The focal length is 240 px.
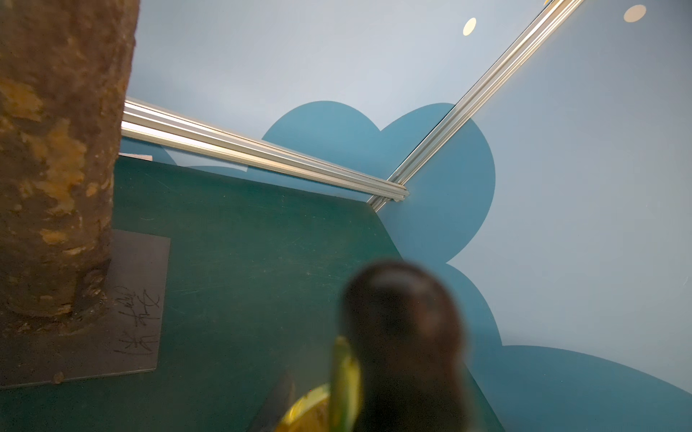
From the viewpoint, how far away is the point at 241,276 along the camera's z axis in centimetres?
32.3

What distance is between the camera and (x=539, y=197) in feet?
1.610

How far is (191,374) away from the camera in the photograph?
0.234m

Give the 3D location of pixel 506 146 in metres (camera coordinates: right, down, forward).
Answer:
(0.359, -0.180, 0.526)

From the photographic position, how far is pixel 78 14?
0.247 feet

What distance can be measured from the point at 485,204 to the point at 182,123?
0.590 metres

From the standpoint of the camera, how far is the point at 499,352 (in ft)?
1.765

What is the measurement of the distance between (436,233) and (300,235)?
373 mm

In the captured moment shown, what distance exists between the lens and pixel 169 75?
29.8 centimetres

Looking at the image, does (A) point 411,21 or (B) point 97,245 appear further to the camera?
(A) point 411,21

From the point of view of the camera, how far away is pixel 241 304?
0.302m

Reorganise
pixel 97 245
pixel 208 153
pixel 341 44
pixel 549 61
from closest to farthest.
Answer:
1. pixel 97 245
2. pixel 208 153
3. pixel 341 44
4. pixel 549 61

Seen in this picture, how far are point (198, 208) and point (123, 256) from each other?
0.106 meters

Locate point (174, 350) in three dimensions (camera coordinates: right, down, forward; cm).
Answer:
(-16.2, 10.5, 23.6)

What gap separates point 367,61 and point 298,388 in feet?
1.515

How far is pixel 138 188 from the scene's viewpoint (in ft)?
0.992

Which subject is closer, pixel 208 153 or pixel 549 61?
pixel 208 153
